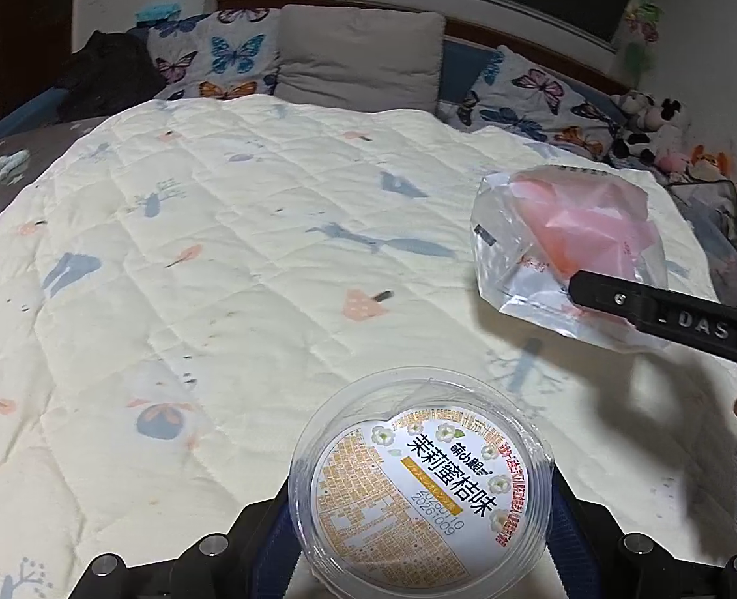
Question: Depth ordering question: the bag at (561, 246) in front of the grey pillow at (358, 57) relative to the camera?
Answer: Yes

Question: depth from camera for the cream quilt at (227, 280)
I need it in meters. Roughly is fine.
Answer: 0.24

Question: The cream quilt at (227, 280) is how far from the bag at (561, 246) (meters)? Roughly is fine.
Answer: 0.19

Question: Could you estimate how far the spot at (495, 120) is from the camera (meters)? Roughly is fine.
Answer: 1.33

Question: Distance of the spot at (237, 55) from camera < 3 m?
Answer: Yes

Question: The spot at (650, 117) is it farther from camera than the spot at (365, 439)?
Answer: Yes

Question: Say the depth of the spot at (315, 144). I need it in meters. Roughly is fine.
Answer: 0.39

